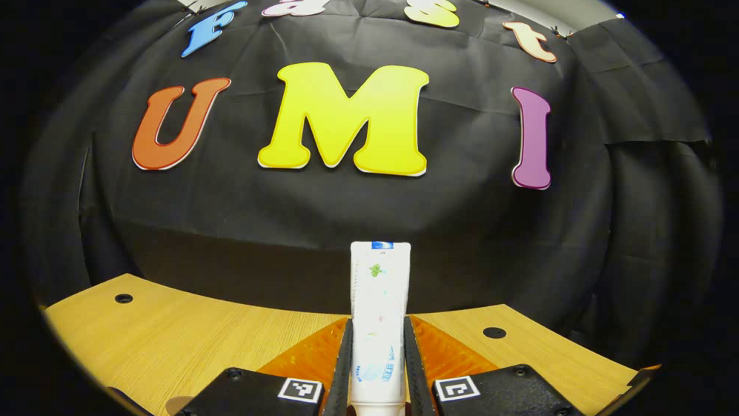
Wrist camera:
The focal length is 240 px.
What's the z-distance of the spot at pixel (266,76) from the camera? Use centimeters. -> 44 centimeters
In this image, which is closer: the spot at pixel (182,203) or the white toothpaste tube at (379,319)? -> The white toothpaste tube at (379,319)
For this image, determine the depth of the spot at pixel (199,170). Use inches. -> 16 inches
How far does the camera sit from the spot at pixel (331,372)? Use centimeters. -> 7 centimeters
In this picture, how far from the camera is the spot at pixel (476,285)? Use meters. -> 0.47 meters
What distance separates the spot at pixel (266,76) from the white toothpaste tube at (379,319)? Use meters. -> 0.59 meters
